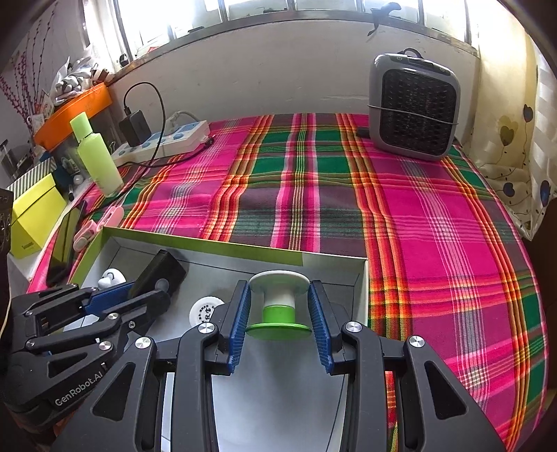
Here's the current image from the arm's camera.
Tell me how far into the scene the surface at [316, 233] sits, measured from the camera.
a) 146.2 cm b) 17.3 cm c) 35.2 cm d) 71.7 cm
b
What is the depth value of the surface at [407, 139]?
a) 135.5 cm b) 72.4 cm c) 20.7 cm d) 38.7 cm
c
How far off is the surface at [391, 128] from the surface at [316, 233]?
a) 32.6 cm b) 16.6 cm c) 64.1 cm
b
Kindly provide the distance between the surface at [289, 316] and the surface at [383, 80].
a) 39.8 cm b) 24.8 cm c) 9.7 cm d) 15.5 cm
b
